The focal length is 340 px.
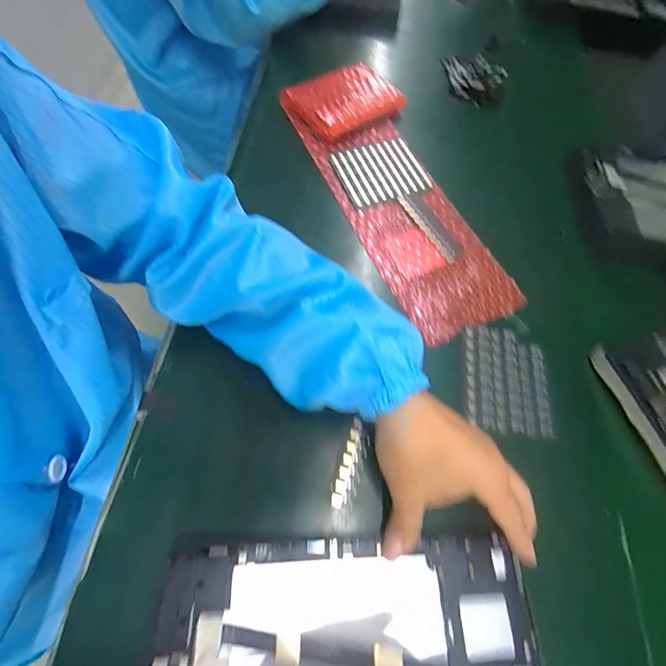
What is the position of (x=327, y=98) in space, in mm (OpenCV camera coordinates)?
(-7, -289, 423)

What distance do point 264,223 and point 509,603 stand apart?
31.7 cm

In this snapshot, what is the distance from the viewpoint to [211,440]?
311 mm

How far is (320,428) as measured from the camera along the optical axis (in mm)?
299

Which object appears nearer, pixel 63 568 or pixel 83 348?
pixel 83 348

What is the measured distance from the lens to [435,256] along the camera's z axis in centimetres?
35.5

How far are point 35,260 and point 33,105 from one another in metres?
0.081

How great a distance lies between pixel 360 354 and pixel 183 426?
201 millimetres

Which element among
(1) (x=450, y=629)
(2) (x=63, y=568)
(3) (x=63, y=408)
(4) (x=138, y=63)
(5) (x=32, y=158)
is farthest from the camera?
(4) (x=138, y=63)

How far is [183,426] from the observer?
1.026 feet

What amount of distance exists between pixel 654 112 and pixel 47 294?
1.204m

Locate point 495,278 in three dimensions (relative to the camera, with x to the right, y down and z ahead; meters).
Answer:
(0.165, -0.055, 0.347)

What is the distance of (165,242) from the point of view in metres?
0.256

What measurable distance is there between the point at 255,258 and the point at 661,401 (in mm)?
353

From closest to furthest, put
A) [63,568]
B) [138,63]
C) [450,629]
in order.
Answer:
[450,629], [63,568], [138,63]

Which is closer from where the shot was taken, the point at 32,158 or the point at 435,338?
the point at 32,158

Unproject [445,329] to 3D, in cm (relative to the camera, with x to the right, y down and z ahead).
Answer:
(10.5, -0.3, 32.0)

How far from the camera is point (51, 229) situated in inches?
7.78

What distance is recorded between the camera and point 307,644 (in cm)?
21.9

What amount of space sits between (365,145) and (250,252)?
0.870 feet

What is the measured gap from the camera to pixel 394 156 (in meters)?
0.412

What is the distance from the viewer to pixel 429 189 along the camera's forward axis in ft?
1.290

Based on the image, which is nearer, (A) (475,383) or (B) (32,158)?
(B) (32,158)
